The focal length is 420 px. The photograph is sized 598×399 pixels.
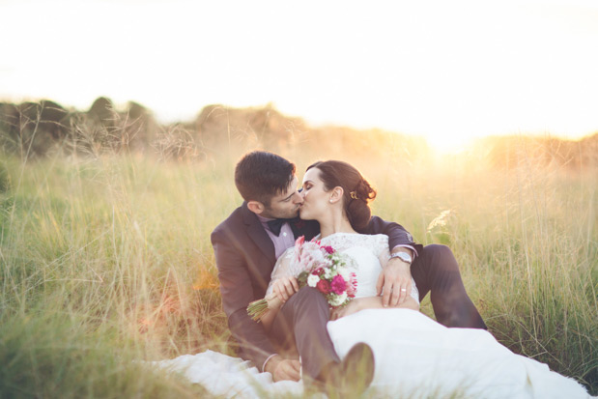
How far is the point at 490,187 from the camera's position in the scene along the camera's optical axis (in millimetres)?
5113

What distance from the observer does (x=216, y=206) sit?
503 cm

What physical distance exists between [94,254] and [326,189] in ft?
7.29

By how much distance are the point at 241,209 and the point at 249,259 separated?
458mm

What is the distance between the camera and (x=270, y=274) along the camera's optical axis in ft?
11.8

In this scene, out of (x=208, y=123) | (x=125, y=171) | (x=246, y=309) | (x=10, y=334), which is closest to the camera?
(x=10, y=334)

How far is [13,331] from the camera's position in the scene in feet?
7.25

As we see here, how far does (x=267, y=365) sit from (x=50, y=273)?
2.11 metres

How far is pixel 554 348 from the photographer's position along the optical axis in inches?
131

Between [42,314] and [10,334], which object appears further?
[42,314]

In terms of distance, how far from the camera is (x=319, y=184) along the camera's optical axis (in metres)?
3.62

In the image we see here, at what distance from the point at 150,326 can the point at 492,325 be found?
2.83m

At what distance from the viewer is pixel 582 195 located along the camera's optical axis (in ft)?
12.4

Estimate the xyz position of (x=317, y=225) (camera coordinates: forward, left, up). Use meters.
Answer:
(3.93, -0.17, -0.24)

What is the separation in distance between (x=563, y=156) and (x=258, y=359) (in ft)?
10.9

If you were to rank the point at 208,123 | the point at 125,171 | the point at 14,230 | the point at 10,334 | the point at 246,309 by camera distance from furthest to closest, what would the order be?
the point at 208,123 → the point at 125,171 → the point at 14,230 → the point at 246,309 → the point at 10,334

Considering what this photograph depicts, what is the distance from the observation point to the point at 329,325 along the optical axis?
2641mm

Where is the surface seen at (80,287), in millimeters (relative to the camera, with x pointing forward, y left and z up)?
(3549, 1851, -745)

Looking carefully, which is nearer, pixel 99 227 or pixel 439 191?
pixel 99 227

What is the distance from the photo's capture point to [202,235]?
4.52 metres

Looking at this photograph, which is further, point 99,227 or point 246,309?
point 99,227

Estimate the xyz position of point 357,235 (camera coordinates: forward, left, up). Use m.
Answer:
(3.53, -0.50, -0.30)

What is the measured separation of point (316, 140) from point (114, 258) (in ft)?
14.9
